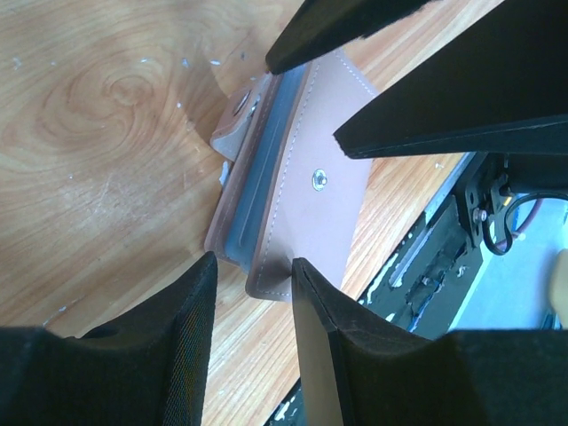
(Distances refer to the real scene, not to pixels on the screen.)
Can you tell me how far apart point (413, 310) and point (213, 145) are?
0.214m

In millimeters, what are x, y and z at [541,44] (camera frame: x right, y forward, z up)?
(60, 94, 40)

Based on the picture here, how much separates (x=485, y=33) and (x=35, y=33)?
128 millimetres

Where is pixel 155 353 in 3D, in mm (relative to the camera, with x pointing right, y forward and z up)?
(-21, 61, -23)

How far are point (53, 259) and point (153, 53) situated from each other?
0.079m

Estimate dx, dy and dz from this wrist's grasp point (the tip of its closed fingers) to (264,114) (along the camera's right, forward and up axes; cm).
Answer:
(0.3, 1.2, 6.1)

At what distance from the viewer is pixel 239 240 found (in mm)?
155

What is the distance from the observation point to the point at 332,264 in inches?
7.02

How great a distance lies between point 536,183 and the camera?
36.0cm

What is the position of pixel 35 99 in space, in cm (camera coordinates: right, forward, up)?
(-7.4, 10.9, 3.4)

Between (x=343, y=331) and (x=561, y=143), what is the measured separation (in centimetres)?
6.5

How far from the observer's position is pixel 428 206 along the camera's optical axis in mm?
303

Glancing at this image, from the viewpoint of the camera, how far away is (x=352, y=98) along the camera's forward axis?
0.173m

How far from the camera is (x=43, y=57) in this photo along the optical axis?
0.109 meters

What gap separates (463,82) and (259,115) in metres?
0.081

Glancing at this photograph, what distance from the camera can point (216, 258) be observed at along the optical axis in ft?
0.492

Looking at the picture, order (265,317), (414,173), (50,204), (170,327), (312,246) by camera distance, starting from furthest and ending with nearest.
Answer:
(414,173) > (265,317) > (312,246) > (50,204) > (170,327)

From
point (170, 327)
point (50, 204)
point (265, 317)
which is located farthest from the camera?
point (265, 317)

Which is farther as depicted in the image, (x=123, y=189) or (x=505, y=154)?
(x=505, y=154)

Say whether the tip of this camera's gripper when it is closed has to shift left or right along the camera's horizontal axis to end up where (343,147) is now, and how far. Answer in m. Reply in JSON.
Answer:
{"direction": "right", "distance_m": 0.030}

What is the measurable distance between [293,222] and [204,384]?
69mm

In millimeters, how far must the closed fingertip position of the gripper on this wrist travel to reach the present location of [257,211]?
21

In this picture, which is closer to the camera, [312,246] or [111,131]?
[111,131]

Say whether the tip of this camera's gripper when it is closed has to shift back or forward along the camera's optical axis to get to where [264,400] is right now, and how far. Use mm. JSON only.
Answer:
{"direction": "forward", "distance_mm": 42}

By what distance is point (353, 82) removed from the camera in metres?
0.171

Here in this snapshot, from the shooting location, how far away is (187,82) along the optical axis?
14.4 cm
